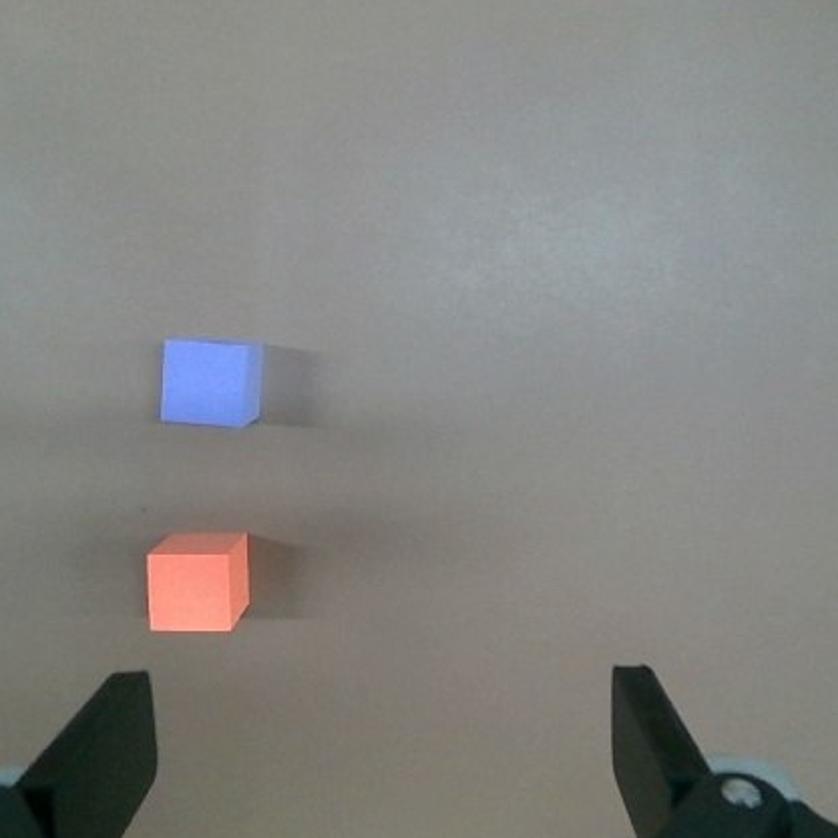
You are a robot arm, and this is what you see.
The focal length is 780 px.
Side to side, the width of the orange block at pixel <197, 581> is about 7.9 centimeters.
The purple block at pixel <214, 380> has a depth from the camera of 55.7 centimeters.
